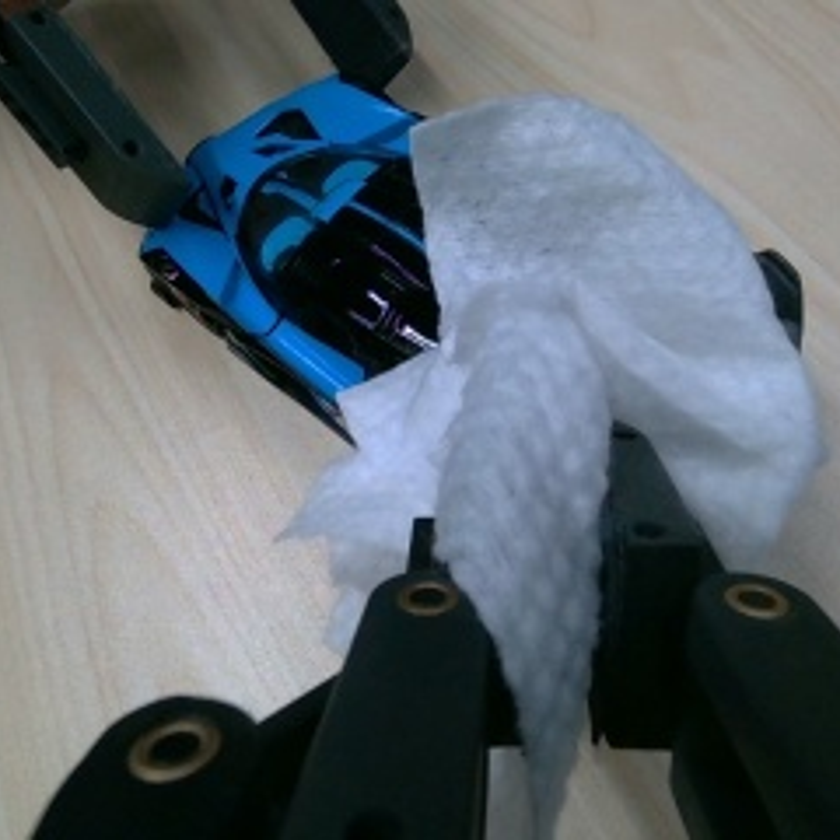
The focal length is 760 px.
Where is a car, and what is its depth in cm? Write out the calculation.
Pixel: (285, 253)
Opposite edges: (235, 350), (414, 117)
Size in the image = √((414 − 235)² + (350 − 117)²) = 294 px
Physical size ≈ 6.5 cm
Distance from the camera = focal length × physical size / size in the image = 760 × 6.5 / 294 = 16.8 cm
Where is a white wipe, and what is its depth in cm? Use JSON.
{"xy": [610, 323], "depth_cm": 9.6}
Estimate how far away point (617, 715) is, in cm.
7.7
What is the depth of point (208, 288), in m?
0.159
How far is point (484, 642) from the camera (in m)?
0.065
